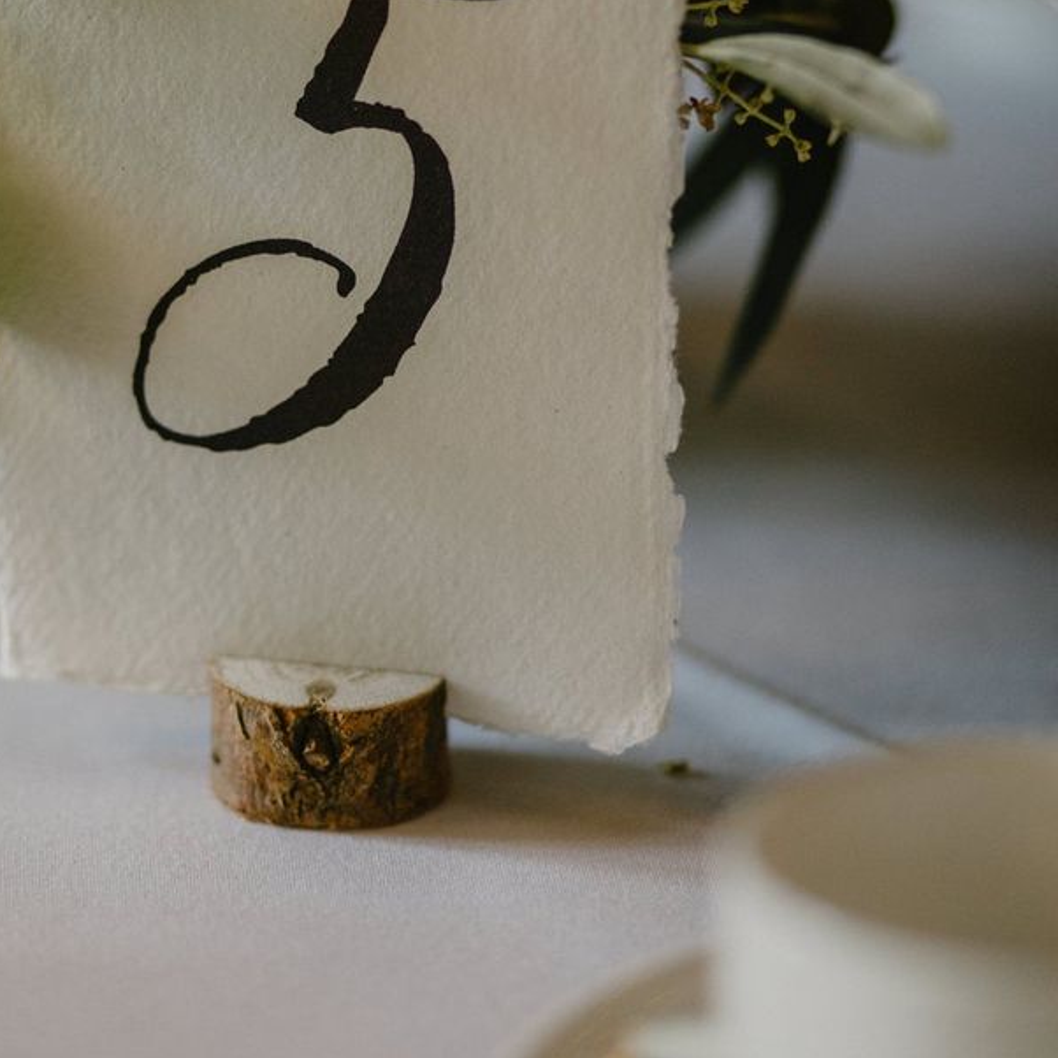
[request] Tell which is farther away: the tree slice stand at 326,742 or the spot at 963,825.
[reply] the tree slice stand at 326,742
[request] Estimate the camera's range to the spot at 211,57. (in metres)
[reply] about 0.462m
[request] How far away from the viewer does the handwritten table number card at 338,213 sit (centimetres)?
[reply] about 46.2cm
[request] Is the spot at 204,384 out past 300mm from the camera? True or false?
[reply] true
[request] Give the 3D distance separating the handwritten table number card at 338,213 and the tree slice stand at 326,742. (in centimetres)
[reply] about 8.3cm
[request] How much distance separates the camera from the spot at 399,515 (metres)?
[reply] about 0.469m
